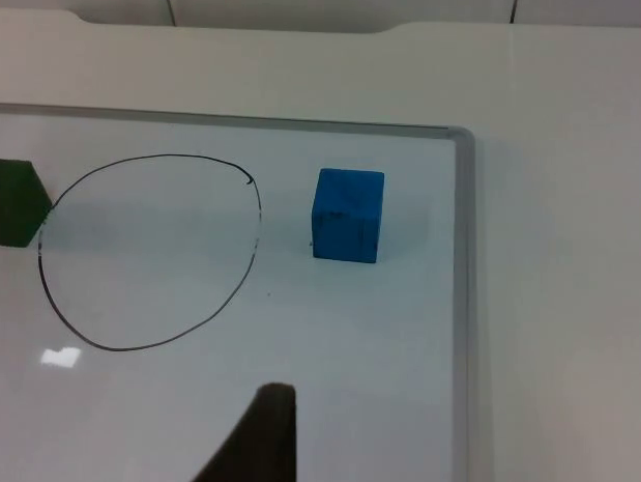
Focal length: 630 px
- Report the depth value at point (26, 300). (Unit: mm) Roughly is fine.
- About 469 mm.
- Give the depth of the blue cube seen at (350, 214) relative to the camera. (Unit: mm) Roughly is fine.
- About 442 mm.
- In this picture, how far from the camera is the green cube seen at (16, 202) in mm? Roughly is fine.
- About 485 mm.
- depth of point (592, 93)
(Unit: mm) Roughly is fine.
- About 615 mm.
